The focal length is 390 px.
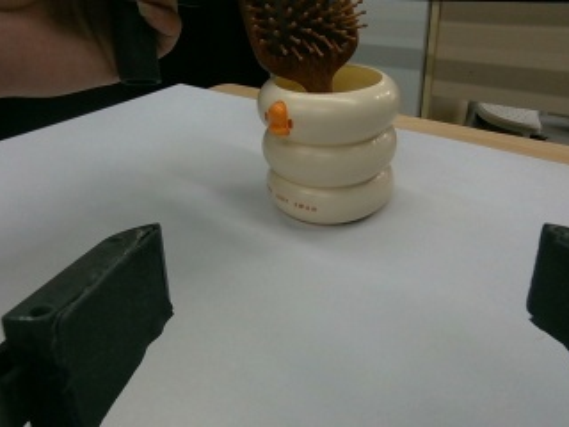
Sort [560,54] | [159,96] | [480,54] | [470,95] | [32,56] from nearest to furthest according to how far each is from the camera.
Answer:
1. [32,56]
2. [159,96]
3. [560,54]
4. [480,54]
5. [470,95]

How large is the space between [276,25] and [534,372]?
254 millimetres

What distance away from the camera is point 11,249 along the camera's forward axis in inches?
11.95

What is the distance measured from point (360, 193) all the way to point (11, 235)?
27.6cm

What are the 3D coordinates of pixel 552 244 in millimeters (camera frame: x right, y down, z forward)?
(55, 6, 76)

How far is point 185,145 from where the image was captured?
448 mm

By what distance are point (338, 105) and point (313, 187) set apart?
6.2 centimetres

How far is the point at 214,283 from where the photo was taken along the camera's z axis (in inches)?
9.96

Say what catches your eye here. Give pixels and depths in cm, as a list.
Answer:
- cup (328, 148): 25.9 cm
- brush (306, 41): 26.5 cm

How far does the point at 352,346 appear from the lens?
0.667 ft

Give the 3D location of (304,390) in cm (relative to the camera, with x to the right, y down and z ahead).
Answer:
(1.0, 8.5, 18.5)

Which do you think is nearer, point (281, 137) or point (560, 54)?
point (281, 137)

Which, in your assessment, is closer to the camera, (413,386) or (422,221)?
(413,386)

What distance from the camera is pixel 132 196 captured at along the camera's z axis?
358 mm

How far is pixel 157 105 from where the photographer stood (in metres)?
0.576

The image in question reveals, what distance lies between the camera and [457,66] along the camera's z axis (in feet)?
4.337

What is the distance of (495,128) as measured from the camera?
1.783m

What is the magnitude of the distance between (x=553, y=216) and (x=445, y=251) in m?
0.100
